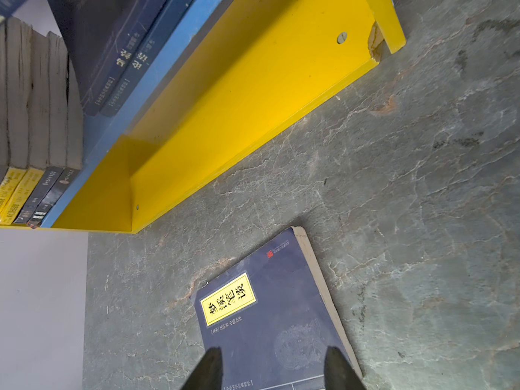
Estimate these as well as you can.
> How should the gripper move laterally to line up with the top navy book at <104, 29>: to the right or to the left?
Left
> Quick question: up or down in the image to get the gripper away from the top navy book at <104, 29>?
Down
> Straight-line distance from the fingertips of the gripper to the dark-covered book at <266, 313>: greater than 7.6 cm?
Yep
> right or left: where does the dark-covered book at <266, 313> have to go to get to the yellow title label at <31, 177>?
Left
> would the top navy book at <104, 29> travel farther from the camera or closer to it on its way to the yellow title label?
Farther
> For reaching the top navy book at <104, 29>, does the yellow title label go up or down in the picture?
Up
